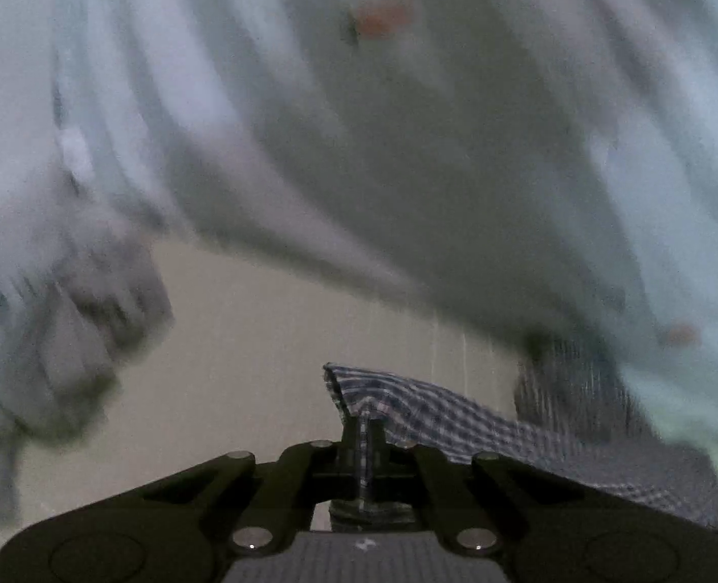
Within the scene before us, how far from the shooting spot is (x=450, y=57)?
27.9cm

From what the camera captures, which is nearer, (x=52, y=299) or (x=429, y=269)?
(x=52, y=299)

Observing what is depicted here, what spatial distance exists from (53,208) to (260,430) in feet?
1.48

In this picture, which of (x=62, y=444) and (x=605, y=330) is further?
(x=605, y=330)

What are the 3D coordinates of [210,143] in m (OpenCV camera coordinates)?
(-0.178, -0.182, 0.405)

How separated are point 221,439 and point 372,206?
0.28 metres

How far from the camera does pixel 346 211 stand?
1.382ft

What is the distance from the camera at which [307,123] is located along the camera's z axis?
366 millimetres

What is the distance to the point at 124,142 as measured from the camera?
0.43 metres

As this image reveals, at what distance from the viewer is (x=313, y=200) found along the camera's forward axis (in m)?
0.42

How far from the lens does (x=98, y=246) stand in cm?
35.2

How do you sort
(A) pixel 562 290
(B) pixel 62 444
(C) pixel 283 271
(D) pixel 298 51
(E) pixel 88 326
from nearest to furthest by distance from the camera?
1. (B) pixel 62 444
2. (E) pixel 88 326
3. (D) pixel 298 51
4. (A) pixel 562 290
5. (C) pixel 283 271

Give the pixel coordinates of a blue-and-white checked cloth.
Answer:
(416, 405)

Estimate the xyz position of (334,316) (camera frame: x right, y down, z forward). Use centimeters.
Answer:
(-2.7, 2.8, 41.3)

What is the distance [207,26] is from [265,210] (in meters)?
0.24

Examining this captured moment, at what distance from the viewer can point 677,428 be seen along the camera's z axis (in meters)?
0.43

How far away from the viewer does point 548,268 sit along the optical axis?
1.228 ft

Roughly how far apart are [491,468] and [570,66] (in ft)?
1.06
